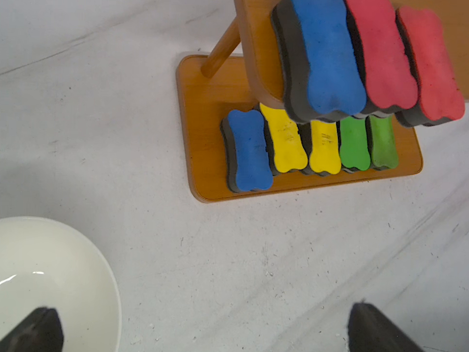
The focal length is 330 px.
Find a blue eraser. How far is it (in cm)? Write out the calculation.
Pixel: (241, 125)
Endpoints: (226, 152), (266, 148)
Size in the image = √((266 - 226)² + (152 - 148)²) = 40 px
Physical size ≈ 3.7 cm
Distance from the camera = focal length · physical size / size in the image = 330 · 3.7 / 40 = 30.5 cm
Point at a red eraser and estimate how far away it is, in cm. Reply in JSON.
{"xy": [389, 80], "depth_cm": 18.1}
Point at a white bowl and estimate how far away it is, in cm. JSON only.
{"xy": [19, 264], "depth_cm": 23.7}
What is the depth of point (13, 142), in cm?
25.9
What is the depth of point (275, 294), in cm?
30.1
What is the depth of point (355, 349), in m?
0.09
